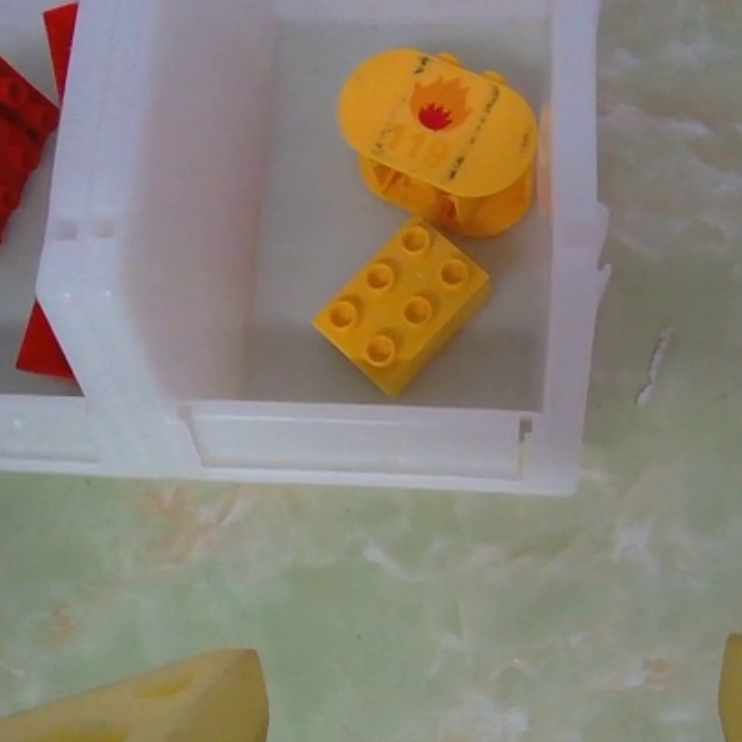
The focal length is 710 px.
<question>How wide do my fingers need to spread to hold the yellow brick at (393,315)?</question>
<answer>3.3 centimetres</answer>
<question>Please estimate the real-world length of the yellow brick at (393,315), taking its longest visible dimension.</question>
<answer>4.7 centimetres</answer>
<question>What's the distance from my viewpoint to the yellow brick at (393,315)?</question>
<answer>21.6 centimetres</answer>
